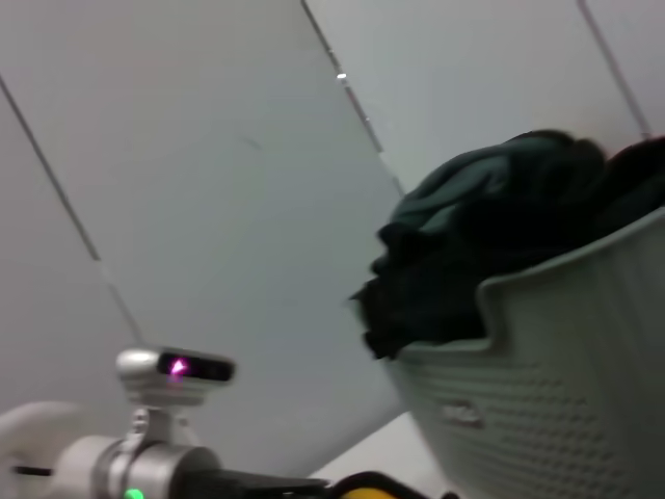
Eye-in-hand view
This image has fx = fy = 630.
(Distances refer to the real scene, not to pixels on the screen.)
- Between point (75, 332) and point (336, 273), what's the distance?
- About 33.2 centimetres apart.
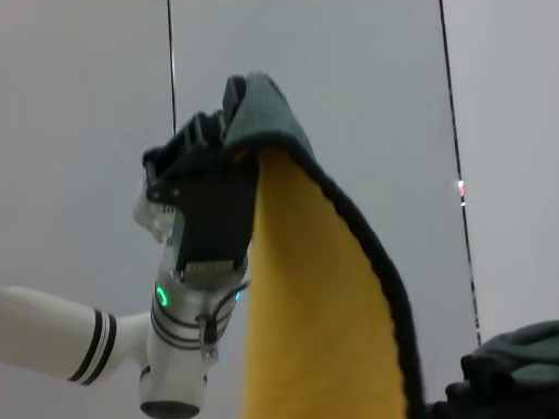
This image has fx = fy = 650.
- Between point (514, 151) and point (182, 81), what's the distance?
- About 44.1 centimetres apart.
